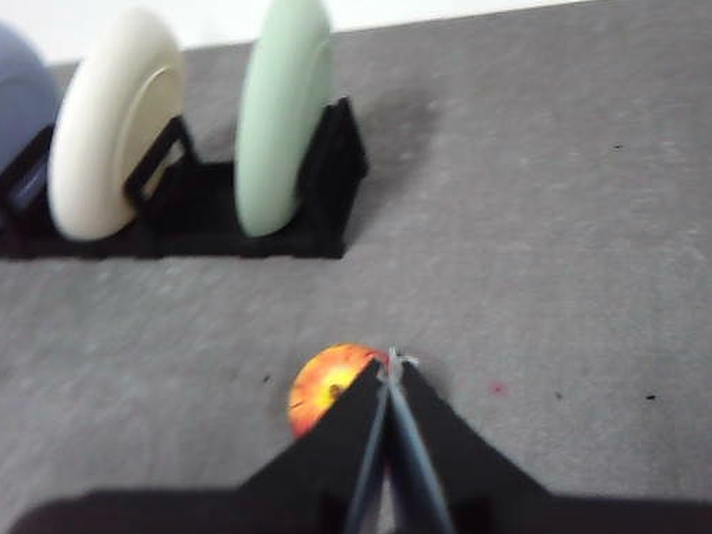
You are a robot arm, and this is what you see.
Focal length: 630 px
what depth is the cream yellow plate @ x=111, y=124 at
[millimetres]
about 453 mm
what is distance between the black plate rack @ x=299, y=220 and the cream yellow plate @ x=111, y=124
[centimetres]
about 15.0 cm
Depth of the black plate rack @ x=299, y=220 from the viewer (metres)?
about 0.504 m
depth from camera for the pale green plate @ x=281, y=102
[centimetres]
about 39.8 cm
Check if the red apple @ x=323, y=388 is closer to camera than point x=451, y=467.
no
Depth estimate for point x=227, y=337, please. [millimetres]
about 476 mm
